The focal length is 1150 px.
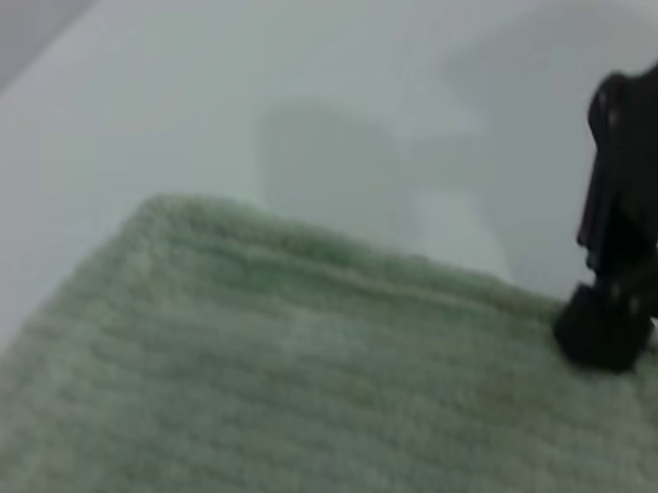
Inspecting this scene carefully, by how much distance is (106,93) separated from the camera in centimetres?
46.7

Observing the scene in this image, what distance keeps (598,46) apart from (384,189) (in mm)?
130

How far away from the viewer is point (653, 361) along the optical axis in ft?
1.154

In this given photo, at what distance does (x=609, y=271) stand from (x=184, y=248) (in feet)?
0.452

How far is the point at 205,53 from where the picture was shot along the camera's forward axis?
1.605ft

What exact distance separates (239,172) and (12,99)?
109mm

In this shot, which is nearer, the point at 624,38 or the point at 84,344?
the point at 84,344

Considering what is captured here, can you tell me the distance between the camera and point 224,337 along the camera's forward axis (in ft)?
1.178

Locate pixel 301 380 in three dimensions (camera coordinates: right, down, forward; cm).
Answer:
(-0.8, 4.0, 34.6)

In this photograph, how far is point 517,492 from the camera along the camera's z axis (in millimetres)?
318

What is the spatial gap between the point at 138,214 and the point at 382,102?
4.68 inches

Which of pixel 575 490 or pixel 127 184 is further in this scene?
pixel 127 184

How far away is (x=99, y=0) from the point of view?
0.523 m

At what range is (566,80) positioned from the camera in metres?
0.472

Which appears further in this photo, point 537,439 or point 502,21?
point 502,21

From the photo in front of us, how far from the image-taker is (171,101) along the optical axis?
0.463 metres

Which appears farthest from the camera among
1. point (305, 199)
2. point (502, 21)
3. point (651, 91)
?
point (502, 21)

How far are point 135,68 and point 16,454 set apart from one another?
8.12 inches

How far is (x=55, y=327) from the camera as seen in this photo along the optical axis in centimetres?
36.1

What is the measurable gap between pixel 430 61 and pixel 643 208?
7.40 inches

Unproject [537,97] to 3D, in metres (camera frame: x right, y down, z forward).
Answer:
(0.082, -0.059, 0.463)

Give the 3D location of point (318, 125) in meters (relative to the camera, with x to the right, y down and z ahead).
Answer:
(-0.004, -0.047, 0.449)

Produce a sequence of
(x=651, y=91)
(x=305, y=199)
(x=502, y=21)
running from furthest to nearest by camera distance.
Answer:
(x=502, y=21) → (x=305, y=199) → (x=651, y=91)
